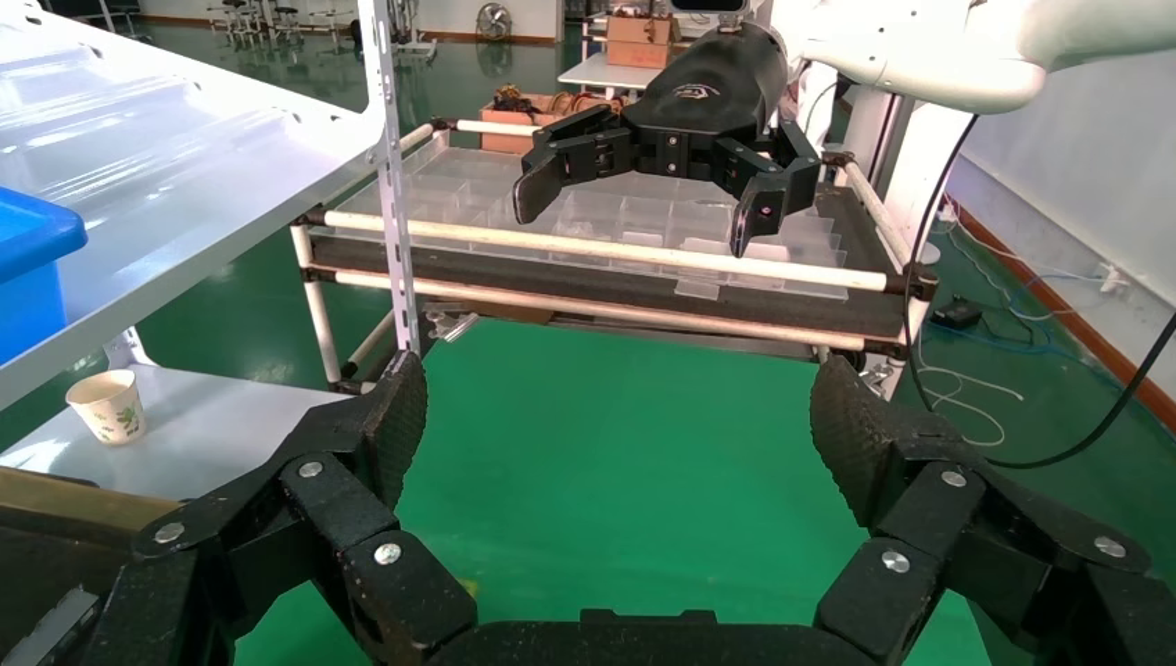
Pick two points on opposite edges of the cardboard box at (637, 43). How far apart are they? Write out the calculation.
Actual span ≈ 38.3 cm
Edges: (608, 43), (673, 43)
Span in pixels = 673 - 608 = 65 px
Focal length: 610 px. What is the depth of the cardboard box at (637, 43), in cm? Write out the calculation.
Depth = focal length · actual span / span in pixels = 610 · 38.3 / 65 = 359.4 cm
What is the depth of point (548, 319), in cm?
108.7
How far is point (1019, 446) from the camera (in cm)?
177.7
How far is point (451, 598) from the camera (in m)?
0.08
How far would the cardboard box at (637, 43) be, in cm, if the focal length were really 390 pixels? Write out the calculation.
Depth = focal length · actual span / span in pixels = 390 · 38.3 / 65 = 229.8 cm
